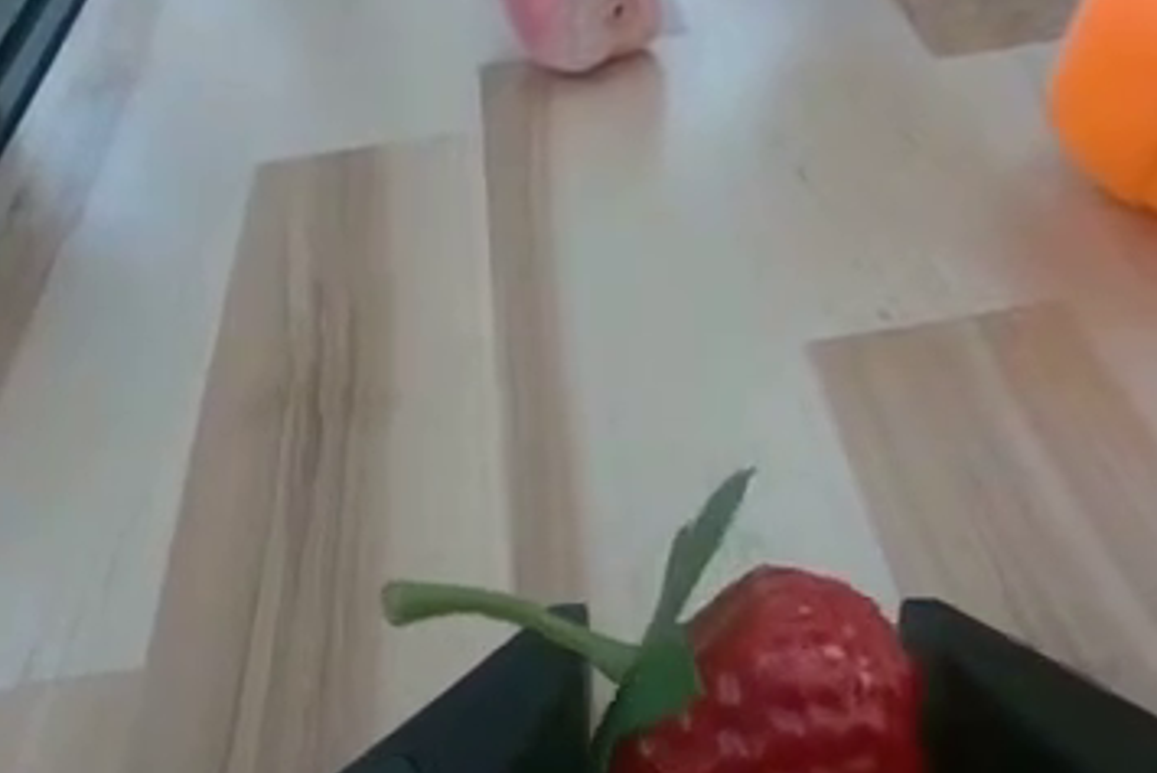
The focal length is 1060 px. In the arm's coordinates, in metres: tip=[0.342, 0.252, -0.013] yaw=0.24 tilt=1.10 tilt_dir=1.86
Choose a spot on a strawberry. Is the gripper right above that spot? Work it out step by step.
Strawberry: pixel (774, 764)
Going straight down, the gripper lands at: (750, 642)
Error right in the picture ≈ 0.001 m
Error up in the picture ≈ -0.022 m
Picture right, in the arm's axes = (cos(yaw), sin(yaw)) = (cos(0.24), sin(0.24)) = (0.971, 0.238)
Picture up, in the arm's axes = (-sin(yaw), cos(yaw)) = (-0.238, 0.971)
Move = error right × picture right + error up × picture up = 0.001 × (0.971, 0.238) + (-0.022) × (-0.238, 0.971) = (0.006, -0.021) m
Goal = tip + move = (0.342, 0.252) + (0.006, -0.021) = (0.348, 0.231) m
Distance to move = √(0.006² + (-0.021)²) = 0.022 m
Lined up (within 0.02 m)? 0.022 ≥ 0.02, so no
